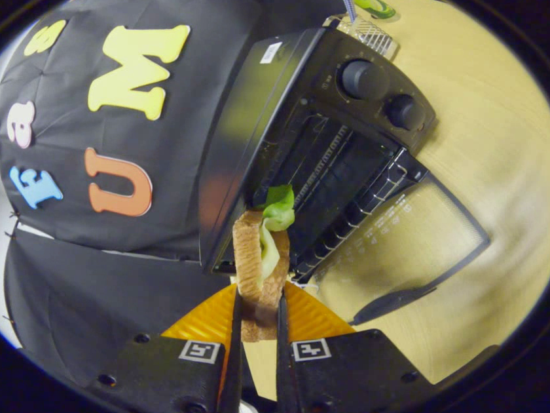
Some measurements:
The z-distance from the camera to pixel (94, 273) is 65cm.
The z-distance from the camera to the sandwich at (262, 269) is 12cm.
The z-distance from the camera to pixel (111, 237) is 72cm.
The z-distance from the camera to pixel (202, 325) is 8cm.
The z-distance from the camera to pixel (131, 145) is 52cm.
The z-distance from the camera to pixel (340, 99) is 14cm.
